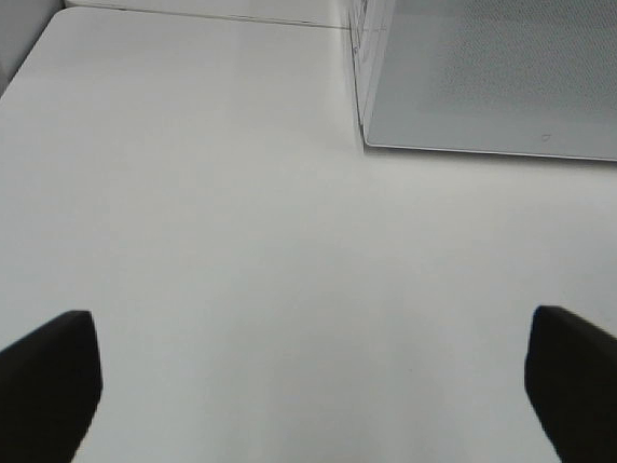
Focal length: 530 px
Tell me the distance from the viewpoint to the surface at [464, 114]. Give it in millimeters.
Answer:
Its depth is about 483 mm.
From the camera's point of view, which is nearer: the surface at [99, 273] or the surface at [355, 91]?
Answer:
That's the surface at [99, 273].
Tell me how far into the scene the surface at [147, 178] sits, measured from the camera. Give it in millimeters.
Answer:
The camera is 479 mm from the surface at [147, 178].
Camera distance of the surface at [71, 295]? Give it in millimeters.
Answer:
Maybe 396 mm.
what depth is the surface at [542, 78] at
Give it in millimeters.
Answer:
Estimated at 454 mm.
